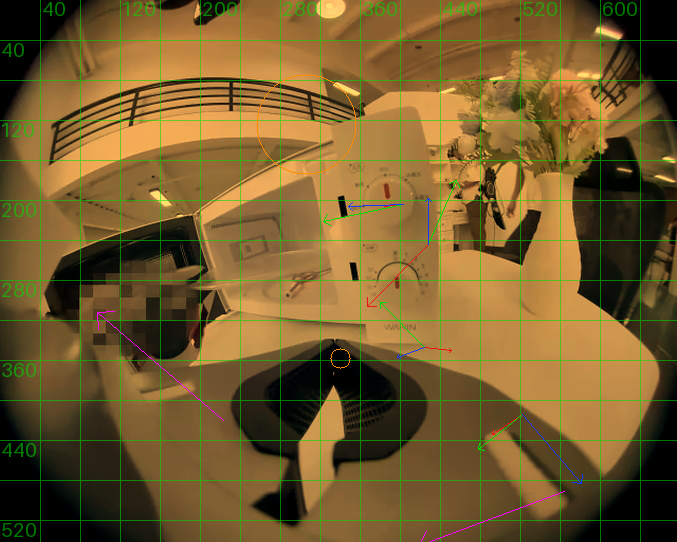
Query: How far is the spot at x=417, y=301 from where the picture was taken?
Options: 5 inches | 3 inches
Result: 5 inches
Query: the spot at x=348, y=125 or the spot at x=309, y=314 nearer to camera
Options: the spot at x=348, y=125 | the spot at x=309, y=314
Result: the spot at x=348, y=125
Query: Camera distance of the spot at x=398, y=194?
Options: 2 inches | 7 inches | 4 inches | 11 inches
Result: 4 inches
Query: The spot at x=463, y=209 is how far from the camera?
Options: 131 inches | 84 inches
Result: 84 inches
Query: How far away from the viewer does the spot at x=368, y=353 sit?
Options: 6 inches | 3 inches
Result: 3 inches
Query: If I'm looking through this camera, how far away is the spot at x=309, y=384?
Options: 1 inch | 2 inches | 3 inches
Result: 3 inches
